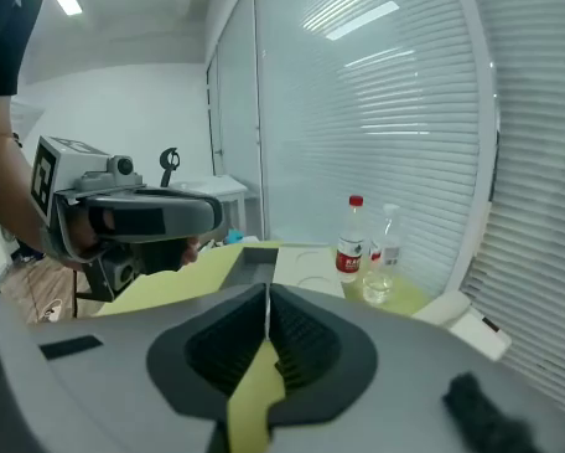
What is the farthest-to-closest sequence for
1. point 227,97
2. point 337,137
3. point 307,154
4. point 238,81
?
1. point 227,97
2. point 238,81
3. point 307,154
4. point 337,137

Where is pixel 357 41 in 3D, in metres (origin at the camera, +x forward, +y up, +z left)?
(0.418, 0.592, -0.268)

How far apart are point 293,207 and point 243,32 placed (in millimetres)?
1427

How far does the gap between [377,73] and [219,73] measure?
2.046 m

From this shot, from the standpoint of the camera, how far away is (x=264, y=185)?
1259 mm

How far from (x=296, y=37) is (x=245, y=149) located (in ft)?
2.956

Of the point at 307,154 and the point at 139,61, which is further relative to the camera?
the point at 139,61

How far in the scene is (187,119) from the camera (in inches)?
95.18

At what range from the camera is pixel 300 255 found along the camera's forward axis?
1.685ft

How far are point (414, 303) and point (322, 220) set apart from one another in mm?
502

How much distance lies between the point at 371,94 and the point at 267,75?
0.752 m

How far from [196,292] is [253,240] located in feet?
3.068

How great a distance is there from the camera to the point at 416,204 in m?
0.468

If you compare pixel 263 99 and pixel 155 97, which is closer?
pixel 263 99

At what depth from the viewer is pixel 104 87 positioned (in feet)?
5.271

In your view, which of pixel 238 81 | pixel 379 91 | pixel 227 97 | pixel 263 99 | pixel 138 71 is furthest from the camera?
pixel 138 71

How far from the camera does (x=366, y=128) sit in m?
0.534

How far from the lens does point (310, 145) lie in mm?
785

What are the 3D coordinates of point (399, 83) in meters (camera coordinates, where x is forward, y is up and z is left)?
(0.386, 0.378, -0.340)

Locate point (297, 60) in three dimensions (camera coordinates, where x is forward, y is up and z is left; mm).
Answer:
(663, 762, -89)

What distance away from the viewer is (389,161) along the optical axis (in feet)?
1.652

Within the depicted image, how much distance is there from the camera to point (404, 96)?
39.1 cm
